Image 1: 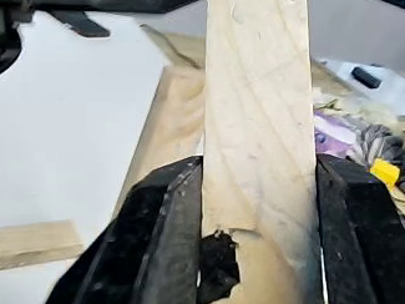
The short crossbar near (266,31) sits 10.3 cm from the camera.
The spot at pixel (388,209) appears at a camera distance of 6.4 cm.
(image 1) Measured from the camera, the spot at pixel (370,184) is 7.1 cm away.
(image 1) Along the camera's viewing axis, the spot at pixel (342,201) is 6.9 cm out.
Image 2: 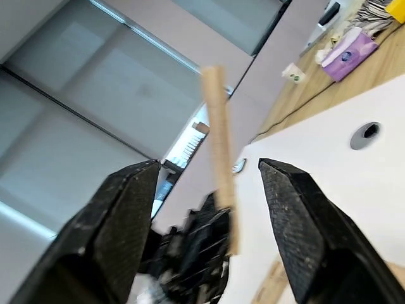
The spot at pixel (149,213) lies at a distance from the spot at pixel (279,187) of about 5.7 cm.
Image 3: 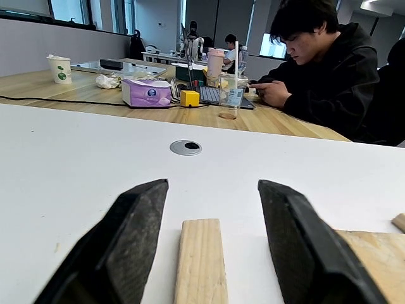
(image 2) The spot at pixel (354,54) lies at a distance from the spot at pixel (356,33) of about 5.9 cm.
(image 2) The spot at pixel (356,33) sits 50.3 cm from the camera.
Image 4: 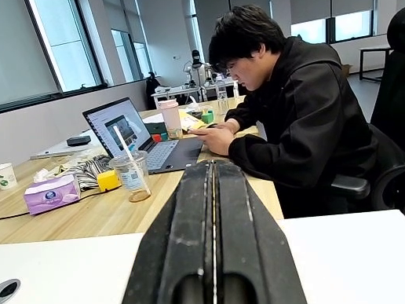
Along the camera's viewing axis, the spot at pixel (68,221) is 61.8 cm out.
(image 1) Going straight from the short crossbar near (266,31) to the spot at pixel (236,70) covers 1.4 cm.
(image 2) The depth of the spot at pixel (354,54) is 50.2 cm.
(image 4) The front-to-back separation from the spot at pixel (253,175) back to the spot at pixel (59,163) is 47.7 cm.
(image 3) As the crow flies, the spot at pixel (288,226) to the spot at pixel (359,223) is 25.2 cm.
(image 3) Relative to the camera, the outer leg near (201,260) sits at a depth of 14.6 cm.
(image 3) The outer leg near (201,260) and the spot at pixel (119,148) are 24.8 cm apart.
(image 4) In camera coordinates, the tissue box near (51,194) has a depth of 67.0 cm.
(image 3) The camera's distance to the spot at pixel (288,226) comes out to 6.5 cm.
